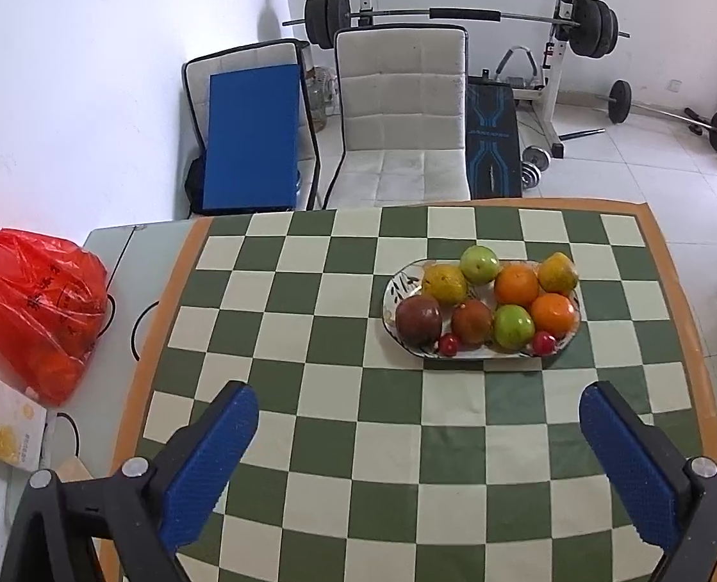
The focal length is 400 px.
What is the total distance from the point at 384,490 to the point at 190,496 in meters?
0.405

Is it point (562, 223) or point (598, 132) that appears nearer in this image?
point (562, 223)

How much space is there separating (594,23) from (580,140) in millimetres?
742

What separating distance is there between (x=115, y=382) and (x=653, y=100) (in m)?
3.097

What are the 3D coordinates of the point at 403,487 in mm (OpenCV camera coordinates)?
(47, 235, 426)

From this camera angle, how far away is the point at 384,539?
394 millimetres

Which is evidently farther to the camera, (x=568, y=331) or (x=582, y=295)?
(x=582, y=295)

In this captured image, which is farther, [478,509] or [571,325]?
[571,325]

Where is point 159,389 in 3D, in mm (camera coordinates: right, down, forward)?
(-310, 153, 540)

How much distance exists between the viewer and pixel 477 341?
48.1 centimetres

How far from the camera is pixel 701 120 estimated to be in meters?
1.766

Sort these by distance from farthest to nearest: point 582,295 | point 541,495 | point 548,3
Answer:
1. point 548,3
2. point 582,295
3. point 541,495

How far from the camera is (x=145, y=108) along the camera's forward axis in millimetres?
928

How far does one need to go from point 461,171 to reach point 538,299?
77.5 cm

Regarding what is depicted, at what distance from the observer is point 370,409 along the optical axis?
48.8 centimetres

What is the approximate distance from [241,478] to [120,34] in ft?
3.478

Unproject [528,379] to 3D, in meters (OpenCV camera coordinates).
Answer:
(0.220, 0.121, 0.475)

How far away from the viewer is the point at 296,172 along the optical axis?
1.122 metres

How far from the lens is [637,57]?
1.680 meters

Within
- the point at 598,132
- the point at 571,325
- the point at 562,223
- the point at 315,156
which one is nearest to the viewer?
the point at 571,325

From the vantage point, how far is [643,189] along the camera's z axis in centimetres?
159.8

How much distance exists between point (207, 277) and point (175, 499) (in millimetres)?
620

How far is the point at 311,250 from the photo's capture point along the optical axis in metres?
0.647
